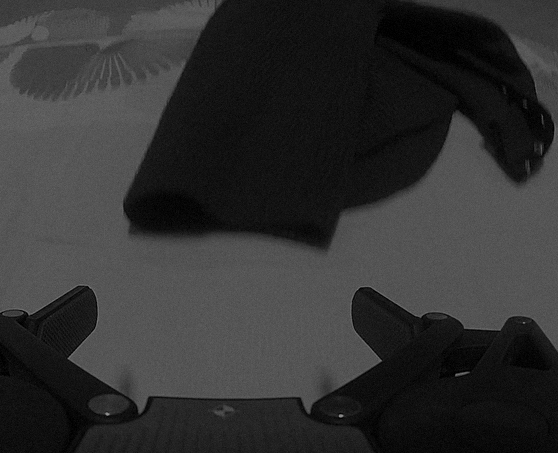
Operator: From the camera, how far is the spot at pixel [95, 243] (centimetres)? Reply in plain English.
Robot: Looks like 28.7 cm.
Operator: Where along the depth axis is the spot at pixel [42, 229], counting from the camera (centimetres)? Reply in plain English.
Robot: Close to 28.9 cm.
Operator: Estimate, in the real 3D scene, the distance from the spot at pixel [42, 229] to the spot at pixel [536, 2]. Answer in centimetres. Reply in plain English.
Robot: ~138.3 cm
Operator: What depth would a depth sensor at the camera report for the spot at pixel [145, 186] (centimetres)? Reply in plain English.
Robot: The camera is 30.5 cm from the spot at pixel [145, 186].
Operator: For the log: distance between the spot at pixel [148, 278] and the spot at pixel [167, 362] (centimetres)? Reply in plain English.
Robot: Around 6.6 cm, point to point.
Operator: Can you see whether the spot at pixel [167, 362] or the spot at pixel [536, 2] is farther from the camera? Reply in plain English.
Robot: The spot at pixel [536, 2], by depth.
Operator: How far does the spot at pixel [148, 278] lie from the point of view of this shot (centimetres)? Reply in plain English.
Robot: It's about 27.4 cm away.
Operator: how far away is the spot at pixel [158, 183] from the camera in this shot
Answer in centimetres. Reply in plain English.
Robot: Its depth is about 30.6 cm.
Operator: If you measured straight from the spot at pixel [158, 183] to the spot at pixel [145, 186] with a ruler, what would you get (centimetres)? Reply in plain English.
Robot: About 1.1 cm apart.
